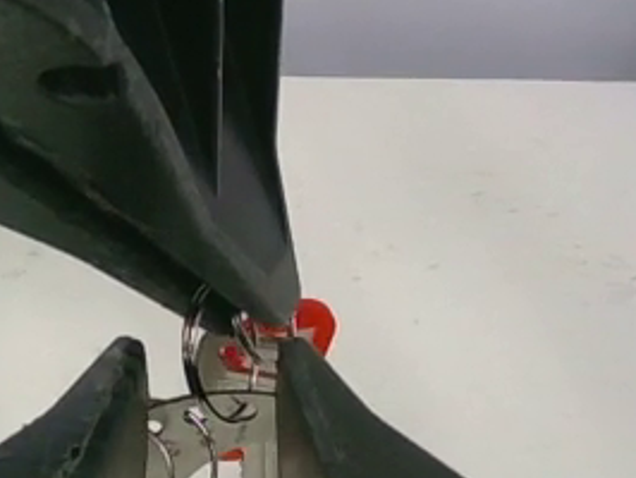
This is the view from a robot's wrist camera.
Which is nearer to the camera, would you say: the spot at pixel (567,254) or the spot at pixel (312,29)? Use a full sentence.
Answer:
Weighing the spot at pixel (567,254) against the spot at pixel (312,29) for camera distance, the nearer is the spot at pixel (567,254).
Between the spot at pixel (541,249) and the spot at pixel (56,438), which is nearer the lens? Use a full sentence.
Answer:
Of the spot at pixel (56,438) and the spot at pixel (541,249), the lower depth value goes to the spot at pixel (56,438).
How far does the camera sit from the spot at pixel (161,469)? Measure in millimeters. A rough figure will do. Use a full sentence.
Answer:
The distance from the camera to the spot at pixel (161,469) is 157 millimetres.
Would you say the spot at pixel (46,80) sits under 200 millimetres away from the camera? (Y/N)
Answer:
Y
Give the depth of the spot at pixel (94,445) relative to the camera. Measure in millimeters. A rough figure will do. Use a full sentence.
Answer:
The spot at pixel (94,445) has a depth from the camera of 96 millimetres.
If you stretched a string from the spot at pixel (94,445) straight to the spot at pixel (541,249), how long would it be? Measure in millimeters. A rough figure will do. Use a full sentence.
Answer:
Going straight from the spot at pixel (94,445) to the spot at pixel (541,249) covers 515 millimetres.
